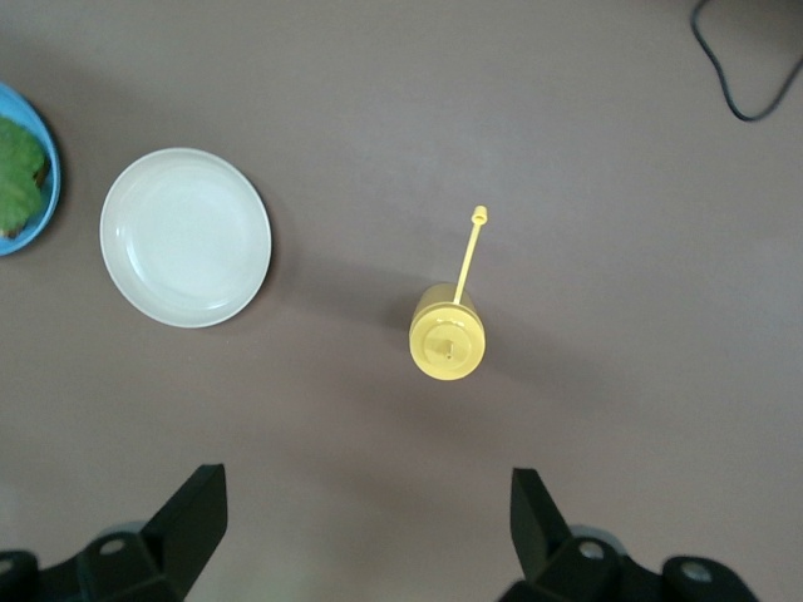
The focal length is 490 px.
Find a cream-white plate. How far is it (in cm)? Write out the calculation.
Location: (185, 226)
Opposite edges: (185, 148), (185, 326)
Size in pixels = 326 - 148 = 178 px
Real size ≈ 19.9 cm
Distance = focal length × real size / size in pixels = 490 × 19.9 / 178 = 54.8 cm
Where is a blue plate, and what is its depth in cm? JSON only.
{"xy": [31, 124], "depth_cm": 53.9}
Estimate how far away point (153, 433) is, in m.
0.61
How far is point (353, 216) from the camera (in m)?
0.55
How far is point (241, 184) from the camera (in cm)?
53.4
